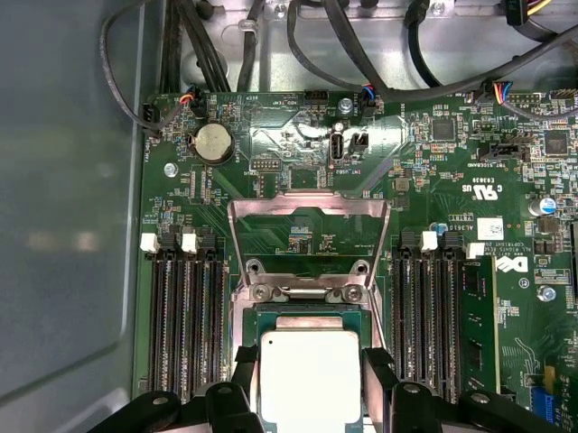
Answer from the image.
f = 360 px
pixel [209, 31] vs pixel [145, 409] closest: pixel [145, 409]
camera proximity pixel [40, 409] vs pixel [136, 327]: pixel [40, 409]
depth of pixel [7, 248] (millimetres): 111
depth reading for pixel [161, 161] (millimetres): 195
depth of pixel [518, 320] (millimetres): 178
